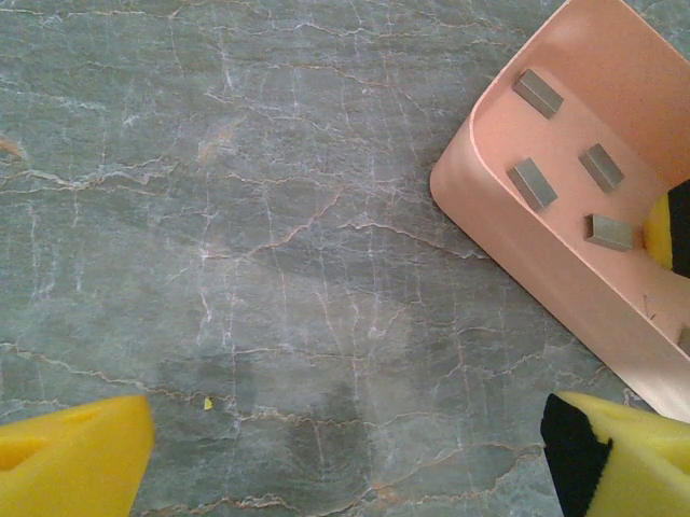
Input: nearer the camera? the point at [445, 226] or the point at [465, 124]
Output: The point at [465, 124].
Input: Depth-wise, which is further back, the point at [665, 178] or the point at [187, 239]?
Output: The point at [665, 178].
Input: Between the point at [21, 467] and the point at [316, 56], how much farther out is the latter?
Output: About 5.0in.
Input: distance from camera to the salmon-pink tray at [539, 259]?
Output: About 6.3in.
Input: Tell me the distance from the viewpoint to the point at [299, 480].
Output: About 5.6in.
